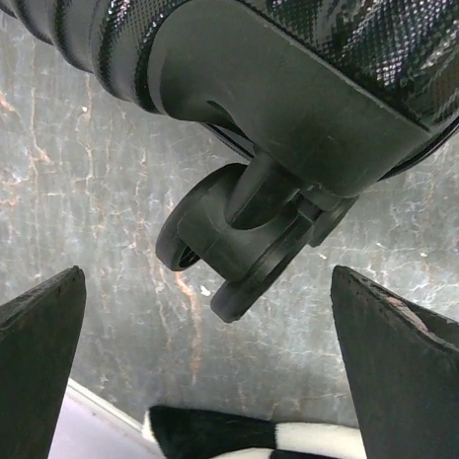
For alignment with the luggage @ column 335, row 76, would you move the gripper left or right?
right
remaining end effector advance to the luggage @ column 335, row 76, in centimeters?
roughly 1.0 centimetres
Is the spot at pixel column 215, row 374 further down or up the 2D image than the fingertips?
down
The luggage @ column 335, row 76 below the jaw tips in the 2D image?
no
